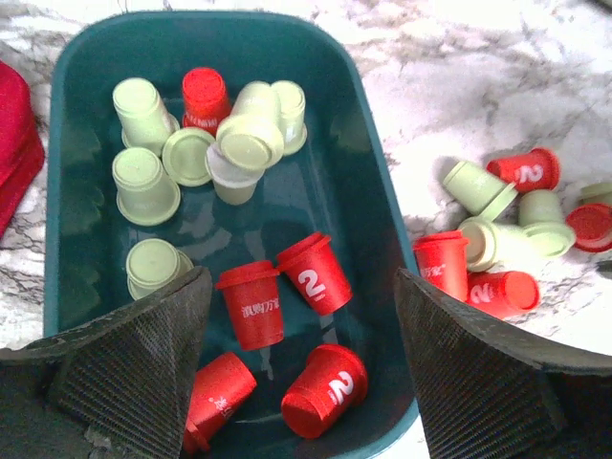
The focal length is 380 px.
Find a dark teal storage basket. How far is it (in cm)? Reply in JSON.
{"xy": [332, 188], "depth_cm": 25.4}
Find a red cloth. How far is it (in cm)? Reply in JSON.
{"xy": [22, 153], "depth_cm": 22.3}
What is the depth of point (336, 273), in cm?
21.3
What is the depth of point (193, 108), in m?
0.225
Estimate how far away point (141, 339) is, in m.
0.086
